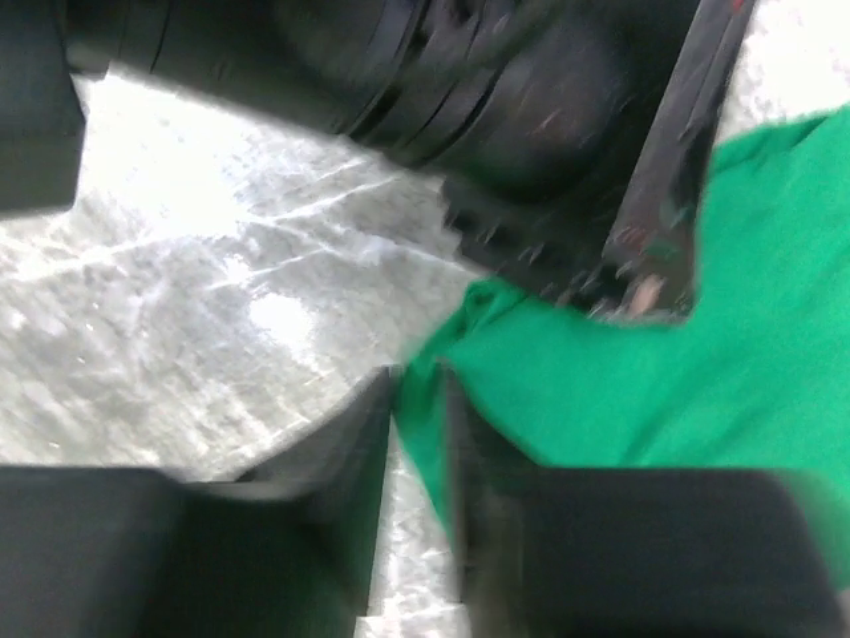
Operator: lateral offset of the green cloth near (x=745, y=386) from the gripper fingers? Spell it out.
Robot: Fourteen centimetres right
Operator: How far forward is the green cloth, measured from the fingertips along where the gripper points? Spell it out.
Robot: Four centimetres
